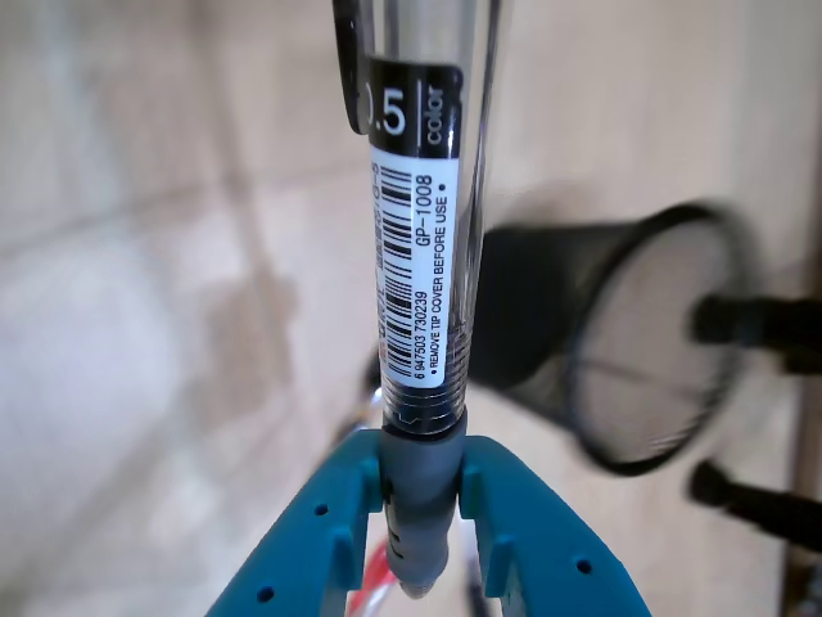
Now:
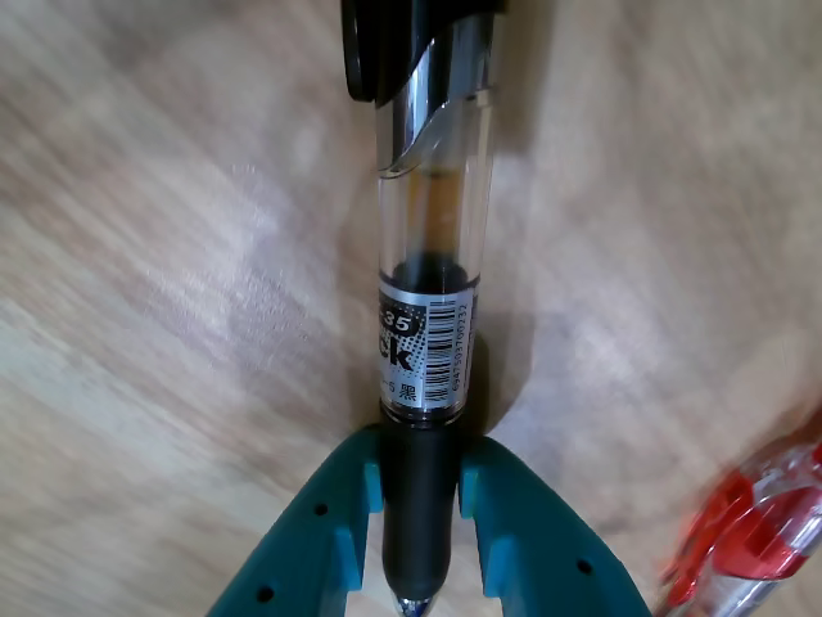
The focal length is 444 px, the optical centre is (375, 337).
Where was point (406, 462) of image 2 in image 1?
moved
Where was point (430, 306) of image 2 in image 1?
moved
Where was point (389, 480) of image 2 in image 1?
moved
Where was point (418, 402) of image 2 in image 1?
moved
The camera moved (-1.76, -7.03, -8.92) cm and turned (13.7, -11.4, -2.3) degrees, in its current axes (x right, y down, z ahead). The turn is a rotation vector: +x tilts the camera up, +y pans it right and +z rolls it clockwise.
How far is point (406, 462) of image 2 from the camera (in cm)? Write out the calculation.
Match in image 1: it moved, so can't triangulate
Estimated depth ≈ 11.7 cm
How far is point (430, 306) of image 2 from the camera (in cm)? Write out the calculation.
Match in image 1: it moved, so can't triangulate
Estimated depth ≈ 9.8 cm
